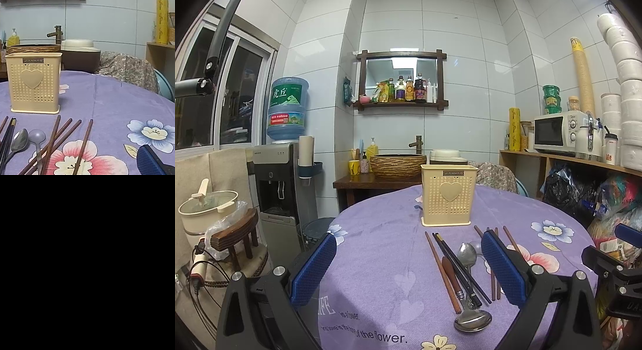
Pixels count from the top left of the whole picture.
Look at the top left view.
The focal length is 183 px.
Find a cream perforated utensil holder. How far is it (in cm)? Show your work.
Location: (34, 86)
Endpoints: (33, 52), (33, 112)
Span in pixels = 112 - 52 = 60 px
Physical span ≈ 15.8 cm
Distance = focal length · physical span / span in pixels = 183 · 15.8 / 60 = 48.2 cm
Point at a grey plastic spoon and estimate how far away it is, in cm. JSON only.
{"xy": [37, 140], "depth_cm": 34.9}
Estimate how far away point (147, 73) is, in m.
1.001
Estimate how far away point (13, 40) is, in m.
1.377
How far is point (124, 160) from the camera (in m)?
0.294
